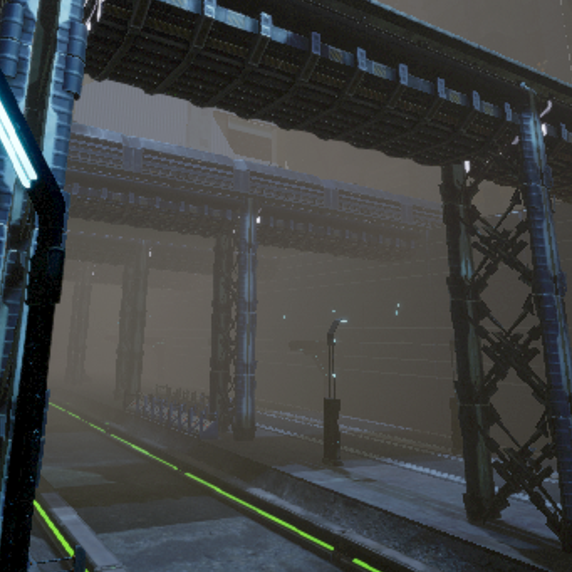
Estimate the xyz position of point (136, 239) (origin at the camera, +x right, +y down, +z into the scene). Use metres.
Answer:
(-11.59, -3.69, 40.04)

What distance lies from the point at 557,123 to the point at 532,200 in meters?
3.34

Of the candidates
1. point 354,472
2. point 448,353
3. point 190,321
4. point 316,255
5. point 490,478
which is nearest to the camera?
point 490,478

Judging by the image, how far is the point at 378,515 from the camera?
57.8ft

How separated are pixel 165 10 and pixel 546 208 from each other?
11761 millimetres

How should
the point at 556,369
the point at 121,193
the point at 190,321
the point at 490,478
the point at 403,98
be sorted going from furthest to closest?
the point at 190,321 > the point at 121,193 > the point at 490,478 > the point at 556,369 > the point at 403,98

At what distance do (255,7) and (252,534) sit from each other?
49.5ft

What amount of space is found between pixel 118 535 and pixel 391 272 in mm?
25368

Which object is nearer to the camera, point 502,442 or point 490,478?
point 490,478

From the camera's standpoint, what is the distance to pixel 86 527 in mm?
14708

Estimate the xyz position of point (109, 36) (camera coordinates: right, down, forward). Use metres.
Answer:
(-3.39, -4.82, 9.37)

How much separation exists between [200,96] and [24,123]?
1081 centimetres

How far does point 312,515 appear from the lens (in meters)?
17.6

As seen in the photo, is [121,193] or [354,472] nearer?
[354,472]

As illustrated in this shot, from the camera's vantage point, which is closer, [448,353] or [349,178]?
[448,353]

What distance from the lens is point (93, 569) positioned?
1236 cm

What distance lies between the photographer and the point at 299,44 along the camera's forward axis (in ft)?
36.8

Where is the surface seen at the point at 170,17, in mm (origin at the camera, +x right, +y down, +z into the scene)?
(-2244, -5245, 9594)

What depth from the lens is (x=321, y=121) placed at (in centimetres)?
1388

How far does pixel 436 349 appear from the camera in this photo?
114 ft

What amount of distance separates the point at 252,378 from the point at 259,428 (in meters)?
5.26

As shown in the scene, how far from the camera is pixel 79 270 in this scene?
5154 centimetres

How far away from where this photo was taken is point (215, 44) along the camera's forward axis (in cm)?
1026
